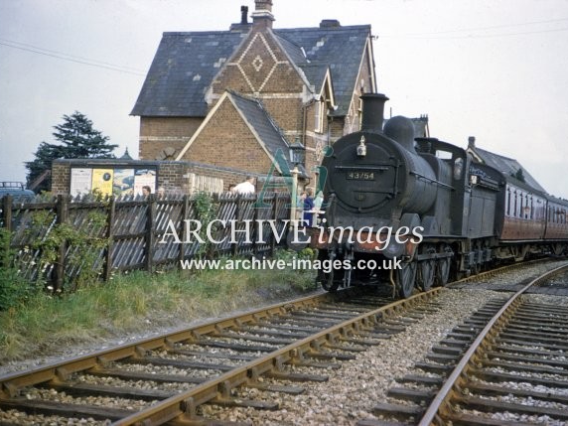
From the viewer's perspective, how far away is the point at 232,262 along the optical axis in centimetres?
1234

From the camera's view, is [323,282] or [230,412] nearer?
[230,412]

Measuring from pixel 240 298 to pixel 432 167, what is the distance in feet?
16.0

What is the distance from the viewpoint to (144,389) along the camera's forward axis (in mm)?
5117

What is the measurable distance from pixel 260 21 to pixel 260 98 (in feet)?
11.3

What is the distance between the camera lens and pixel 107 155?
36759mm

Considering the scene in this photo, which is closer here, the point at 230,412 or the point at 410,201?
the point at 230,412

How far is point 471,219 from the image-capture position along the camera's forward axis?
14.5 metres

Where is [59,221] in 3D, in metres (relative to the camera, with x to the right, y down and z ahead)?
(-3.13, 0.12, 8.62)

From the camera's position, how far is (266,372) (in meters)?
5.90

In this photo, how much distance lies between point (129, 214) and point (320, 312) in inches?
139

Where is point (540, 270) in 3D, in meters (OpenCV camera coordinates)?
(8.95, 2.01, 21.45)

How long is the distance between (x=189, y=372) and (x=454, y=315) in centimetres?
570

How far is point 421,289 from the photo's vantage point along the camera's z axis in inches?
496

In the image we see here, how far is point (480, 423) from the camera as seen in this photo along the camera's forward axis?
4.70m

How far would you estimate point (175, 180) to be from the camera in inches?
619

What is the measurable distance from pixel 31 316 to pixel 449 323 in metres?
5.91

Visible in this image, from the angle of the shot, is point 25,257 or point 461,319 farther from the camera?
point 461,319

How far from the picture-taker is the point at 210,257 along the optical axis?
12476mm

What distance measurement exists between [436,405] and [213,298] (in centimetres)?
588

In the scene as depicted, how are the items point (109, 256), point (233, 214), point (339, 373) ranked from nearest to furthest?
point (339, 373), point (109, 256), point (233, 214)

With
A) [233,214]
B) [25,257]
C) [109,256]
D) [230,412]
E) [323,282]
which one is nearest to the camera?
[230,412]

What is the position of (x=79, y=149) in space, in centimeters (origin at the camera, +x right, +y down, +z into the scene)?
(-1180, -368, 3583)
